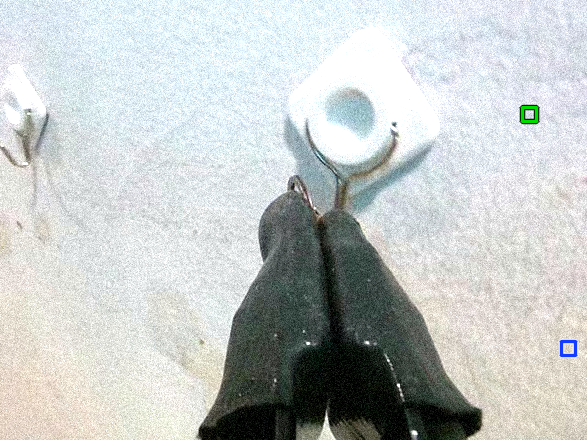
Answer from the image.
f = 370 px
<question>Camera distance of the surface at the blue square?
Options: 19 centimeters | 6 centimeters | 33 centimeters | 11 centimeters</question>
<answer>11 centimeters</answer>
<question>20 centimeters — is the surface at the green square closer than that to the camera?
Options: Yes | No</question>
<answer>Yes</answer>
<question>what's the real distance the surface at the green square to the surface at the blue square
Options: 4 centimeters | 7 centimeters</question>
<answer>7 centimeters</answer>
